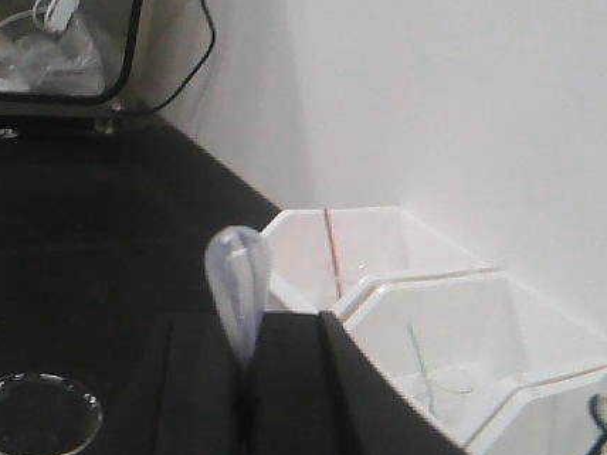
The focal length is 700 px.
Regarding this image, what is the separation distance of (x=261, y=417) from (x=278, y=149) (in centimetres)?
103.0

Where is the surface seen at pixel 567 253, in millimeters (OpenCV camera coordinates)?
(268, 25, 748)

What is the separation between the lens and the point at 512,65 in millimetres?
779

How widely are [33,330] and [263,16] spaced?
65.9 centimetres

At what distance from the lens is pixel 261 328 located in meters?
0.111

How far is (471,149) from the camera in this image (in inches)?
32.59

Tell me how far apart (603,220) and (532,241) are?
0.267 ft

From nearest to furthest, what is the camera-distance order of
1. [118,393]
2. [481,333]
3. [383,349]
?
[118,393]
[383,349]
[481,333]

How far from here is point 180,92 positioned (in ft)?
4.352

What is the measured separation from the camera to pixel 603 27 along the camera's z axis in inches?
27.60

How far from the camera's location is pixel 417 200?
895 millimetres

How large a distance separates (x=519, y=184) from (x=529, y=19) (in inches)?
6.99

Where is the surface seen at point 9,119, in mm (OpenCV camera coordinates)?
(-476, -174, 1096)

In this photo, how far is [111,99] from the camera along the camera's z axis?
1.188m

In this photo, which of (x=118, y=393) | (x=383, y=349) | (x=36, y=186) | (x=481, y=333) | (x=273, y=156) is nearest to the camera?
(x=118, y=393)

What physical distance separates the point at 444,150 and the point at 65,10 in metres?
0.710

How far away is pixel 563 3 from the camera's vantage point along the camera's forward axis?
0.731 meters

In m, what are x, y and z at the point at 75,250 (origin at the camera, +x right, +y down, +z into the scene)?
(-0.274, 0.028, 0.830)

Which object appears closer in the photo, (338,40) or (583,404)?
(583,404)

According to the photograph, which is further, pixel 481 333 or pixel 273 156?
pixel 273 156

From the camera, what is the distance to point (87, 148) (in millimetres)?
1146

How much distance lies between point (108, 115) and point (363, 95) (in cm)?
49.4

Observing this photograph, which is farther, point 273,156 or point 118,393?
point 273,156
